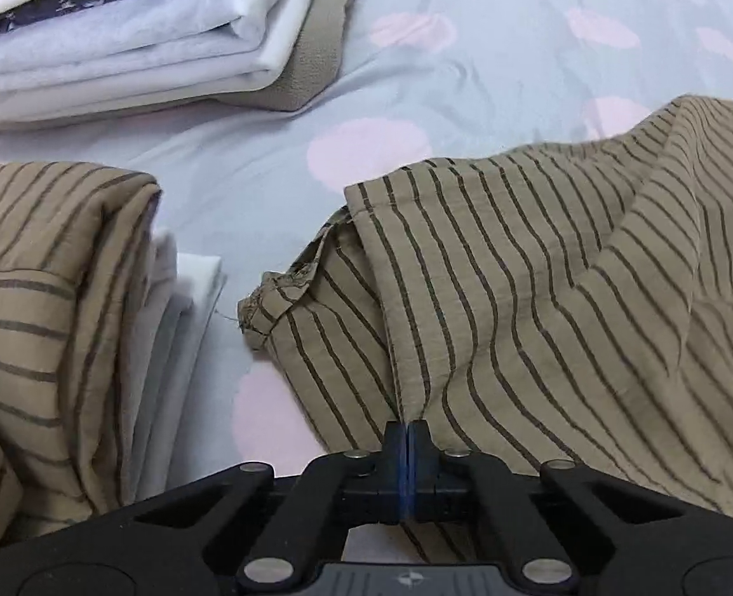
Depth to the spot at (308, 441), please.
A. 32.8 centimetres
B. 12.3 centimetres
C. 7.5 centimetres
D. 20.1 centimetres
D
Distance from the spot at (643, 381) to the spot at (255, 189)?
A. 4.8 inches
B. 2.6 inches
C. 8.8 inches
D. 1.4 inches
C
